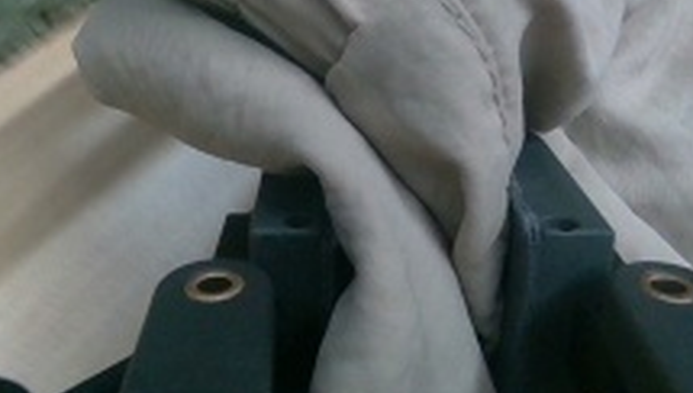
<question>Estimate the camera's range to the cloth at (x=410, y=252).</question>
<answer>8.2 centimetres</answer>
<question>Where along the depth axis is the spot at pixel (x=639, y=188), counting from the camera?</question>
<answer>10.1 centimetres</answer>
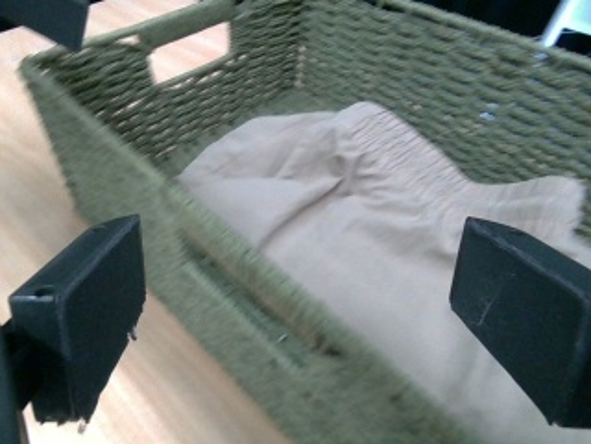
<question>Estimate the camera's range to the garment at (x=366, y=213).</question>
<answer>27.9 centimetres</answer>
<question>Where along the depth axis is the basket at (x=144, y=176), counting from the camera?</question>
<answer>17.2 centimetres</answer>
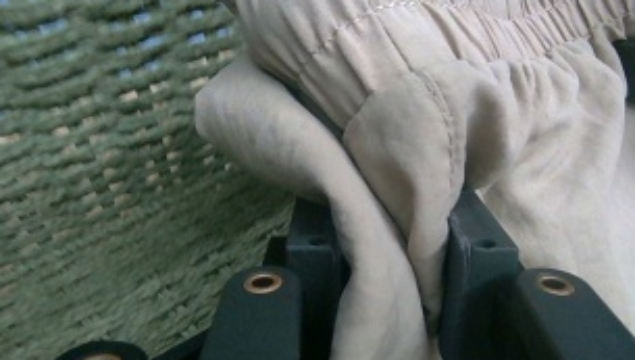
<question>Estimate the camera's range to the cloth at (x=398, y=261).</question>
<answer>8.2 centimetres</answer>
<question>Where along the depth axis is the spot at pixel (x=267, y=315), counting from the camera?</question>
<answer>6.5 centimetres</answer>
